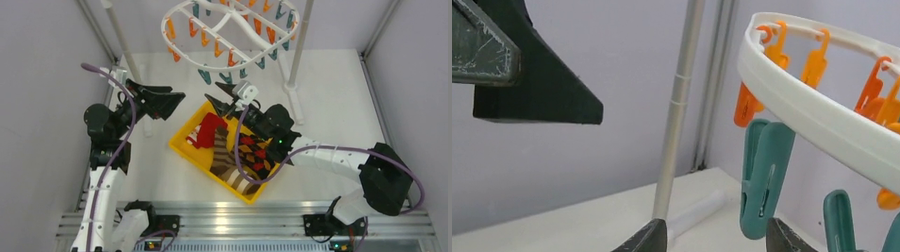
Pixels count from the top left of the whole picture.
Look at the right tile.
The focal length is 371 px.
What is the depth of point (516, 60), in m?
0.125
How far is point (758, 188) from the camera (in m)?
0.170
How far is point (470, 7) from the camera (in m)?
0.122
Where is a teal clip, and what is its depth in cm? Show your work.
Pixel: (759, 180)
Endpoints: (745, 236), (773, 122)
Size in pixels = sqrt((773 - 745)**2 + (236 - 122)**2) = 117 px
Physical size ~ 5.6 cm
Depth = focal length * physical size / size in pixels = 371 * 5.6 / 117 = 17.8 cm
